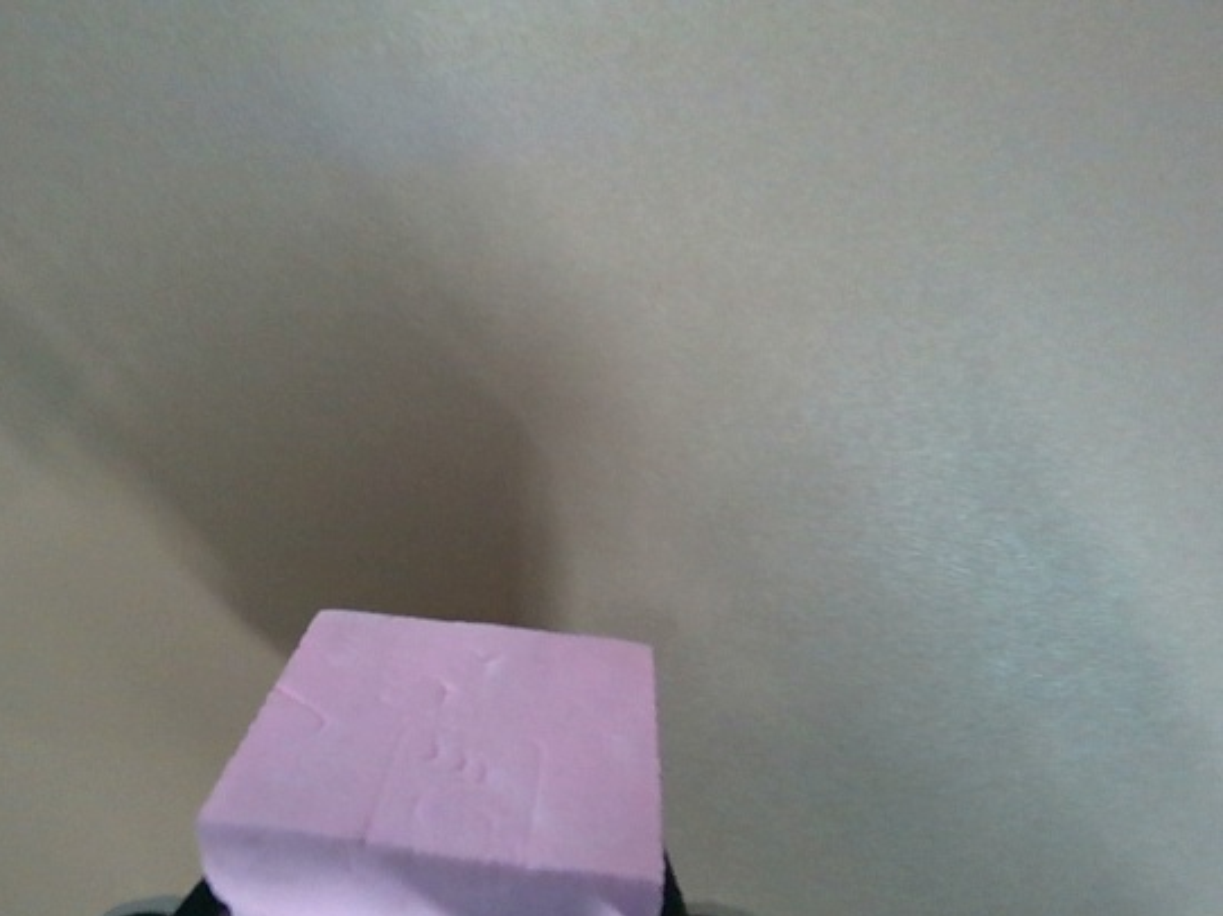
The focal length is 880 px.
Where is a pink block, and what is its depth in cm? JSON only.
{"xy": [434, 813], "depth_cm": 12.1}
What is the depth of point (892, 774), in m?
0.216
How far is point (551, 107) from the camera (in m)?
0.165
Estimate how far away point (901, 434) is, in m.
0.182
